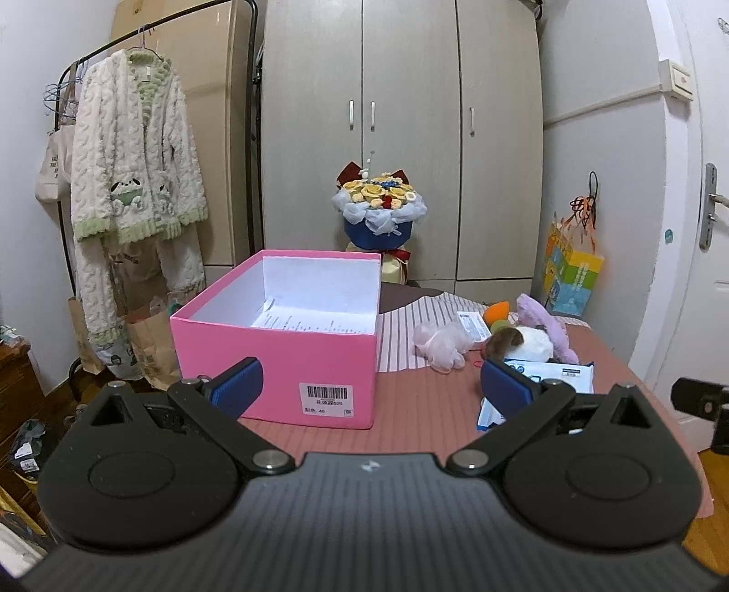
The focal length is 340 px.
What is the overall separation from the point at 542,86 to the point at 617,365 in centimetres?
121.3

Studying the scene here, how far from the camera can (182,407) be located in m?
0.074

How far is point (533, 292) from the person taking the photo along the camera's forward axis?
1304 mm

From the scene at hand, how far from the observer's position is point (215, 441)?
64 mm

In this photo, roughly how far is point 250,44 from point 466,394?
152.8 centimetres

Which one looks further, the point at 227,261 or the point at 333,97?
the point at 227,261

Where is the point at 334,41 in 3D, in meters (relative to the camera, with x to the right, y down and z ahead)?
(-0.118, -0.835, 0.971)

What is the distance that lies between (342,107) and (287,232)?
0.477 meters

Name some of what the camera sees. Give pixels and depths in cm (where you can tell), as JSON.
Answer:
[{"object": "flower bouquet", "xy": [381, 205], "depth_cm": 90.3}, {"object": "purple plush", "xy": [545, 319], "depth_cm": 38.2}, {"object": "open pink box", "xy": [283, 360], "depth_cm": 29.1}, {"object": "pink-covered table", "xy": [424, 410], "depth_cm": 34.8}, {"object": "orange-and-green toy", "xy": [499, 314], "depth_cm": 51.3}, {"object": "white-blue tissue pack", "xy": [554, 374]}]

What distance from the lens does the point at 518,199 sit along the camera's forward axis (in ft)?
3.859

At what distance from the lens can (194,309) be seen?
0.339 meters

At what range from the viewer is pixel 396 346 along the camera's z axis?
1.590 feet

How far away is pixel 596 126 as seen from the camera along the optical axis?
0.794m

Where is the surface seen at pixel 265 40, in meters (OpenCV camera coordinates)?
(-0.364, -0.858, 0.951)

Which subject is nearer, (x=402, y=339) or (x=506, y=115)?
(x=402, y=339)

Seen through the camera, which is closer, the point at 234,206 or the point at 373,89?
the point at 373,89

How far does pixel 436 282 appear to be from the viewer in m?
1.263

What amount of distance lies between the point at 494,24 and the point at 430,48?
0.298 metres
